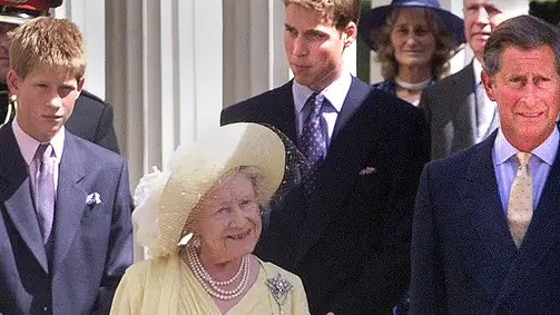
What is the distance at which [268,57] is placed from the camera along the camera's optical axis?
1374 cm

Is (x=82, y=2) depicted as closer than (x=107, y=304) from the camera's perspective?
No

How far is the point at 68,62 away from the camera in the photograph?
447 inches

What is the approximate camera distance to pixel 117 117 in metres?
15.7

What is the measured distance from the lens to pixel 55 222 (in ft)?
37.0

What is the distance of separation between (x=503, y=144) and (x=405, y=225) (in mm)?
1874

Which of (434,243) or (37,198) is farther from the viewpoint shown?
(37,198)

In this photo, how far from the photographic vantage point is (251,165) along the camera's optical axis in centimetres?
977

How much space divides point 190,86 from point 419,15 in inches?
80.0

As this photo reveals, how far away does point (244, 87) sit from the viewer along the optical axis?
14018mm

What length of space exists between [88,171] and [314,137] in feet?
2.52

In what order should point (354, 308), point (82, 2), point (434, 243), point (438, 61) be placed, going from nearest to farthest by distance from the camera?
point (434, 243) < point (354, 308) < point (438, 61) < point (82, 2)

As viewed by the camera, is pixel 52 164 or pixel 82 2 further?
pixel 82 2

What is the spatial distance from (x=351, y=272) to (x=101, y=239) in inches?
33.9

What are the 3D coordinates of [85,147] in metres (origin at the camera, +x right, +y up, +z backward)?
(-0.66, 0.03, -11.62)

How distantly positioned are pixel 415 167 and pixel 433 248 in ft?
6.81

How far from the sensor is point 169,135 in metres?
15.1

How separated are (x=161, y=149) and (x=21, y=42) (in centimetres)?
378

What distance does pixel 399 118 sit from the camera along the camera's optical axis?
37.6ft

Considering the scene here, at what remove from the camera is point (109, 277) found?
1139cm

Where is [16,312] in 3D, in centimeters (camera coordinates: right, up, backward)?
(-86, -50, -1111)

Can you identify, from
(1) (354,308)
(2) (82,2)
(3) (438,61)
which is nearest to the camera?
(1) (354,308)

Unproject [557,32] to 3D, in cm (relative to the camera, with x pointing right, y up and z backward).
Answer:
(77, 35, -950)
